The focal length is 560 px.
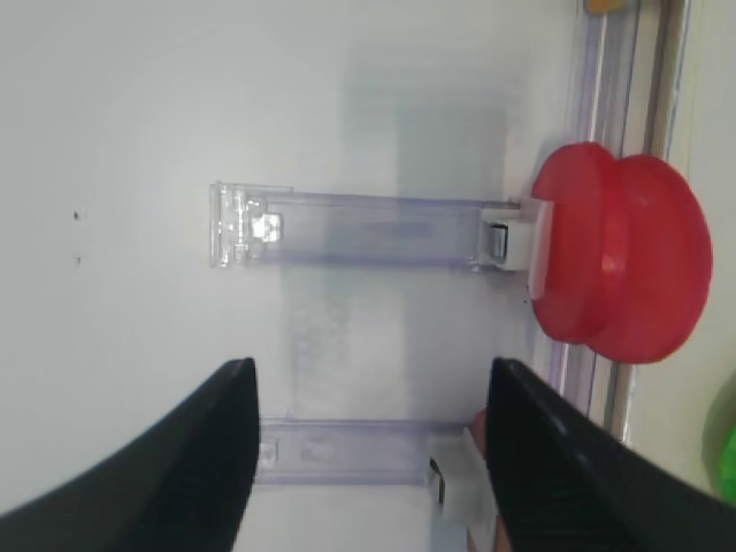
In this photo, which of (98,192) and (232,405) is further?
(98,192)

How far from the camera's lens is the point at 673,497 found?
0.069 metres

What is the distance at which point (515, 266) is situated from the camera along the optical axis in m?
0.235

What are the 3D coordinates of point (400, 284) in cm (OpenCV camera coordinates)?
(1.6, 1.7, 27.7)

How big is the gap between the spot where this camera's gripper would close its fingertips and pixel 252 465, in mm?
30

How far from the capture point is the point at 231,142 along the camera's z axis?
0.260 metres

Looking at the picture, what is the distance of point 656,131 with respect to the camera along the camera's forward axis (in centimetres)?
26.9

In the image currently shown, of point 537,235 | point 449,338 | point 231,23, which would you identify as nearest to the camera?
point 537,235

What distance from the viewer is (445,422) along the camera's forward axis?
0.290 m

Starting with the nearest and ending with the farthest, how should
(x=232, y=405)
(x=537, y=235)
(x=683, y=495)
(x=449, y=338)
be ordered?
(x=683, y=495) → (x=232, y=405) → (x=537, y=235) → (x=449, y=338)

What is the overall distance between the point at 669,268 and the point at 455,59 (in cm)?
13.0

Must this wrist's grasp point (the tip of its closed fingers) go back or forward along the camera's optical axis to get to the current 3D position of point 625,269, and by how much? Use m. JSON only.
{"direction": "forward", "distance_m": 0.076}

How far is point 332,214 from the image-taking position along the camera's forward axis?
0.882ft

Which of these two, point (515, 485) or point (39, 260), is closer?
point (515, 485)

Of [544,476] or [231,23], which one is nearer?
[544,476]

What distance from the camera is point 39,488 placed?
280 mm

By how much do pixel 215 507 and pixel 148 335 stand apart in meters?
0.197

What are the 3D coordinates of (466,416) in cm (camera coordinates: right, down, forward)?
(5.0, 8.6, 29.1)

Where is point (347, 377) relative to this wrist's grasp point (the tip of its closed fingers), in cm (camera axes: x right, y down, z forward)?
(-1.2, 3.6, 16.2)

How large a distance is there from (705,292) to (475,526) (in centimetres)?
13.9

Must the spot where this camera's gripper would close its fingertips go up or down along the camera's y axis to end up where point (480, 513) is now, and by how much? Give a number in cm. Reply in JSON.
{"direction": "down", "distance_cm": 8.7}

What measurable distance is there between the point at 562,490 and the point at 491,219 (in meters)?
0.195

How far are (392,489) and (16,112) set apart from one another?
25.4cm

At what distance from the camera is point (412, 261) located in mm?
275

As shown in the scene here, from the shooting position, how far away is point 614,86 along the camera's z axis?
0.266m

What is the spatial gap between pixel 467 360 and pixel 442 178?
93mm

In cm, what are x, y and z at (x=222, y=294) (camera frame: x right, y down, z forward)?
(-7.1, 2.1, 27.1)
